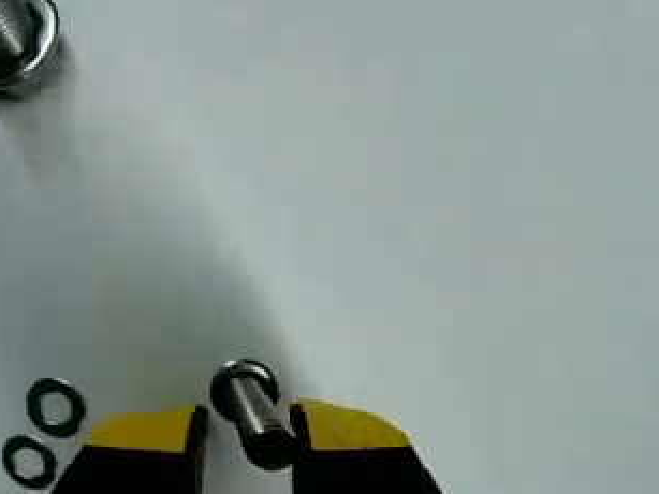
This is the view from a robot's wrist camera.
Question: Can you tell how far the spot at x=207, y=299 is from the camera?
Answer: 5 inches

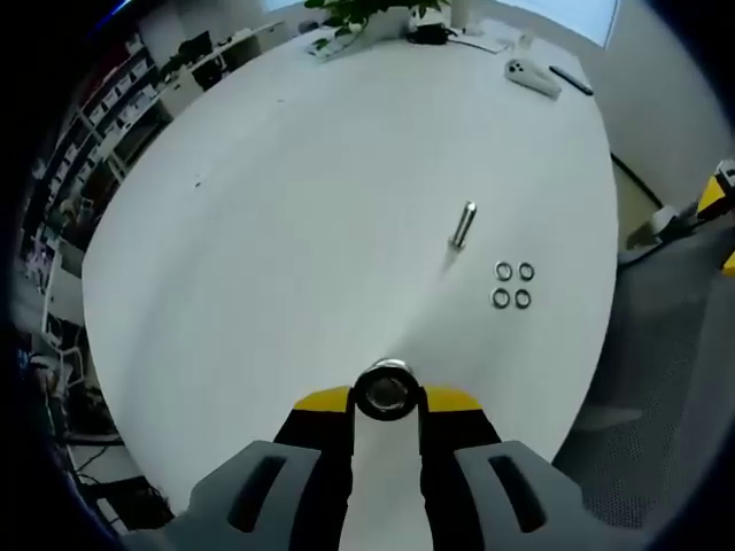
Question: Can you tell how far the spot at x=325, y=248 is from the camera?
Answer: 9 inches

